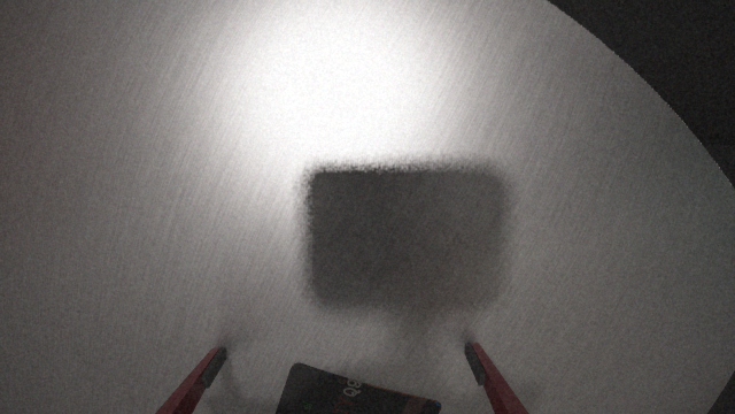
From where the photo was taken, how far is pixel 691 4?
0.618 meters

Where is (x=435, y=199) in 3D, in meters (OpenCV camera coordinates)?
(0.019, -0.002, 0.094)

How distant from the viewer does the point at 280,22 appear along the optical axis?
0.286 ft

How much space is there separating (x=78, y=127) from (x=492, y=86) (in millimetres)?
139

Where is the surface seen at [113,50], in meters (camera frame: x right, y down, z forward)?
(-0.088, -0.054, 0.087)

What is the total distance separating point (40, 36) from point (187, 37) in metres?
0.084

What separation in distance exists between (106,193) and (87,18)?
68mm

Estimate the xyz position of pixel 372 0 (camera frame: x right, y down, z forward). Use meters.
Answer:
(0.001, -0.059, 0.086)

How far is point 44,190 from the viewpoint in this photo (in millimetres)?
93

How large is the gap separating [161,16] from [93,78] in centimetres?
3.4

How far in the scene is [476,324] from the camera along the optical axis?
0.328 feet

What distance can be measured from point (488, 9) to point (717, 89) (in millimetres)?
239

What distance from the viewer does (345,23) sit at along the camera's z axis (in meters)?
0.087

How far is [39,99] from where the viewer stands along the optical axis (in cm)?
8.8

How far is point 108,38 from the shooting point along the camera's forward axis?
3.39 inches

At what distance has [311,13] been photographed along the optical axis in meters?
0.087

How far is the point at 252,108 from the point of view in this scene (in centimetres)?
9.1
